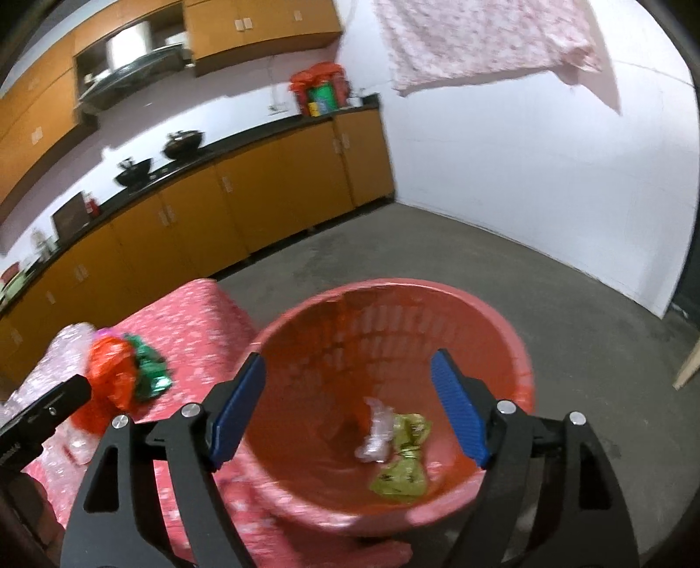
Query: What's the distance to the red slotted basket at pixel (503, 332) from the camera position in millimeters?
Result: 217mm
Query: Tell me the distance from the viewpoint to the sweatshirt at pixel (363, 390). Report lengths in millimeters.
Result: not in frame
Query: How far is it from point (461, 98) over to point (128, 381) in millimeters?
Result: 1512mm
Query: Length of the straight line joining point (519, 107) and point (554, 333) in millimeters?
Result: 904mm
